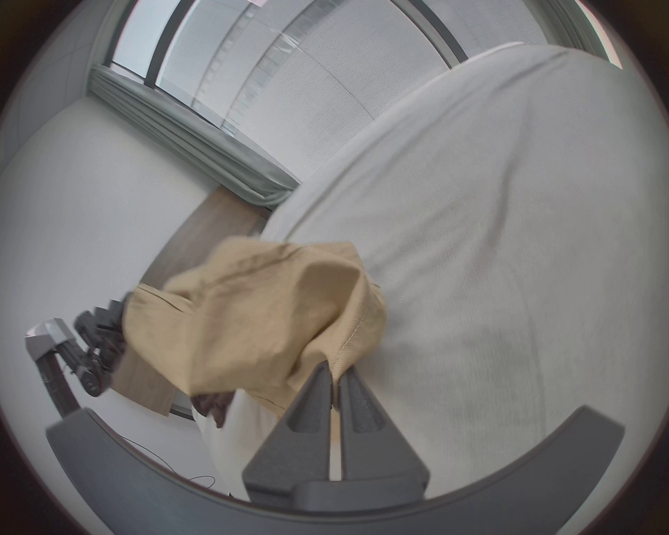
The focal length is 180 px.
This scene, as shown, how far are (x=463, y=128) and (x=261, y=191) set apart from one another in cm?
126.5

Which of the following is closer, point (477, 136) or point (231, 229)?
point (477, 136)

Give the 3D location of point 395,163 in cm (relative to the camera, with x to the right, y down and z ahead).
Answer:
(13.2, -22.2, 34.1)

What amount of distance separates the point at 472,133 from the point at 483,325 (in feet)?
1.005

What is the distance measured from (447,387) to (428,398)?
1.9 centimetres

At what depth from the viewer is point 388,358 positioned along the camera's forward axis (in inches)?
6.33

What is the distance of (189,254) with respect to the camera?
0.860m

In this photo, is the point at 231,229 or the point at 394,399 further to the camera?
the point at 231,229

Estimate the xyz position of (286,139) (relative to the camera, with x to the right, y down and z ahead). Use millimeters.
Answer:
(-328, -881, 1064)

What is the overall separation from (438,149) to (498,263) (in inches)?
9.95

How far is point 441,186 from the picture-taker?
0.700ft

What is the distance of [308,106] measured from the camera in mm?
885

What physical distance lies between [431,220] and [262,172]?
1.252 meters

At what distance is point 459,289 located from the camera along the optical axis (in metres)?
0.142

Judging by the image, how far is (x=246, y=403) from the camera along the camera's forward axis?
0.293 metres

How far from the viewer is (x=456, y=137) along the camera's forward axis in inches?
9.25

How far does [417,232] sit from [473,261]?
8.4 cm

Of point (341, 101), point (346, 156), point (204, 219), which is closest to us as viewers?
point (346, 156)

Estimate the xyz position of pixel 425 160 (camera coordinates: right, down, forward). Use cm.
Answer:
(16.2, -18.9, 26.9)

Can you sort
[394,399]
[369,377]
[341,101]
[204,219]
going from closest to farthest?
[394,399] < [369,377] < [341,101] < [204,219]

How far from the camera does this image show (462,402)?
95mm

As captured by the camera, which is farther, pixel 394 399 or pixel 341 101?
pixel 341 101

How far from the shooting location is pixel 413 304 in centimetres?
17.0
